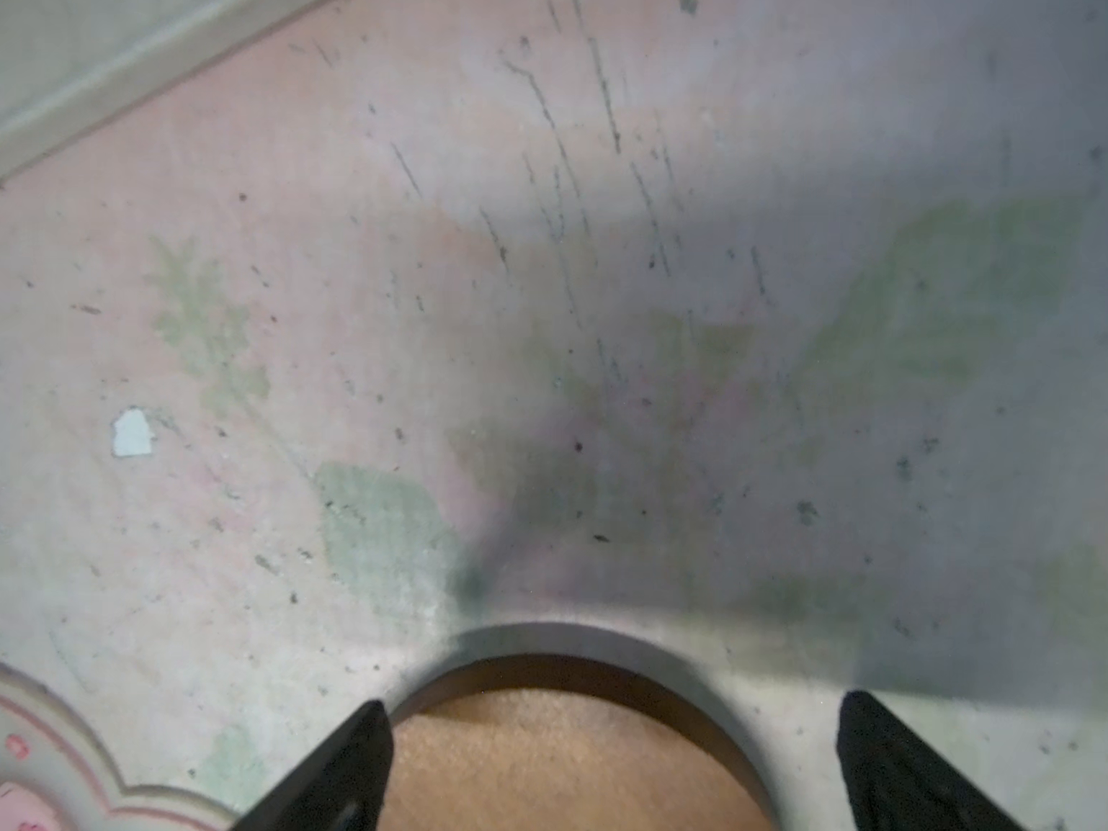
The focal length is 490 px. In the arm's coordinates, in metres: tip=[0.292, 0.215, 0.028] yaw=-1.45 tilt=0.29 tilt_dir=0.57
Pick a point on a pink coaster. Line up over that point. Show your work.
Pink coaster: pixel (72, 809)
Going straight down, the gripper lands at: (606, 704)
Gap right in the image ≈ -0.149 m
Gap up in the image ≈ -0.049 m
Image right, in the arm's axes = (cos(yaw), sin(yaw)) = (cos(-1.45), sin(-1.45)) = (0.121, -0.993)
Image up, in the arm's axes = (-sin(yaw), cos(yaw)) = (0.993, 0.121)
Move = gap right · image right + gap up · image up = -0.149 · (0.121, -0.993) + (-0.049) · (0.993, 0.121) = (-0.067, 0.142) m
New position = tip + move = (0.292, 0.215) + (-0.067, 0.142) = (0.225, 0.357) m
Length of the move = √((-0.067)² + 0.142²) = 0.157 m
Lined up before moving (within 0.02 m)? 0.157 ≥ 0.02, so no
